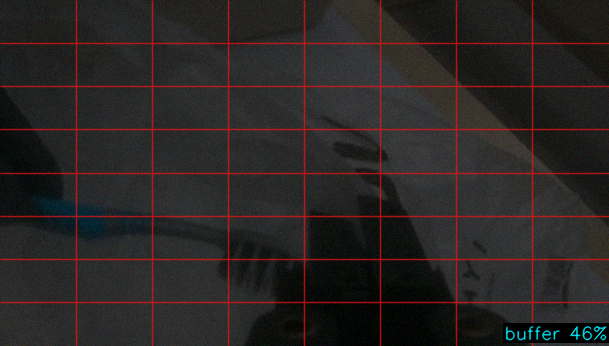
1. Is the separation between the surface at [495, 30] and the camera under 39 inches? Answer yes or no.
No.
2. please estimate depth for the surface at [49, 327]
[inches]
8.7 inches.
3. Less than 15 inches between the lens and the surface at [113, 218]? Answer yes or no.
Yes.
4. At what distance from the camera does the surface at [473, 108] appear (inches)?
19.3 inches.
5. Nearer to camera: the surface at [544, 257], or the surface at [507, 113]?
The surface at [544, 257].
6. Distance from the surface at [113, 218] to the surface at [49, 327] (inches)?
3.4 inches.
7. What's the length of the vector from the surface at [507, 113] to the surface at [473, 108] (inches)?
57.0 inches.
